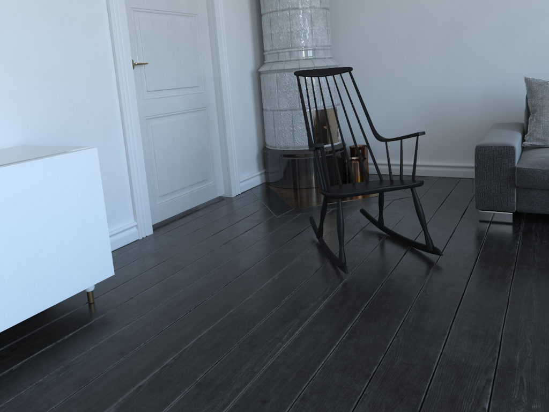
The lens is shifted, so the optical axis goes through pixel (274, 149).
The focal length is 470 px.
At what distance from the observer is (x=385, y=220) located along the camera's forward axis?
10.1 ft

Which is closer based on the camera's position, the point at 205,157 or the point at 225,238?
the point at 225,238

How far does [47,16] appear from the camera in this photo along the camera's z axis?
2.52m

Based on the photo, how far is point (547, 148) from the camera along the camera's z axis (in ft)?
9.92

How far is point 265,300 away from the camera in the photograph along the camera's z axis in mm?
2115

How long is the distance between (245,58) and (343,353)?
9.63 ft

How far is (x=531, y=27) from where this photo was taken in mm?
3581

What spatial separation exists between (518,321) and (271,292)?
1.02m

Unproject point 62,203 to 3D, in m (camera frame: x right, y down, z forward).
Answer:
(-0.89, 0.22, 1.99)

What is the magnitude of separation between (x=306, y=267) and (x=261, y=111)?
2.19 m

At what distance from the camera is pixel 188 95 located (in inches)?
141

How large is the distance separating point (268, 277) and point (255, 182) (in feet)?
6.37

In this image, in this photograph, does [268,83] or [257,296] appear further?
[268,83]

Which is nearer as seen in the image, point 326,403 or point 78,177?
point 326,403

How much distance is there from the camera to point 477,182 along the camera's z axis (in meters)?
2.87

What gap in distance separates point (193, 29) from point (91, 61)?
1039 millimetres

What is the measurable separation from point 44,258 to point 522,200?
2.54 meters

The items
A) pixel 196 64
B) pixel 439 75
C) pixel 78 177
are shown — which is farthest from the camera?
pixel 439 75

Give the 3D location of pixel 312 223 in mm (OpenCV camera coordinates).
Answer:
(236, 457, 2906)

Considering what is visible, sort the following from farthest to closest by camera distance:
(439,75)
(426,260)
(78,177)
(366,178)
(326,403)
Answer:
1. (439,75)
2. (366,178)
3. (426,260)
4. (78,177)
5. (326,403)

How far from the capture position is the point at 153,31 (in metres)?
3.25

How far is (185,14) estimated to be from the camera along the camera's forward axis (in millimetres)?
3533

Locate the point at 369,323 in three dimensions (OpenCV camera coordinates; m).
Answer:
(0.38, 0.69, 1.86)
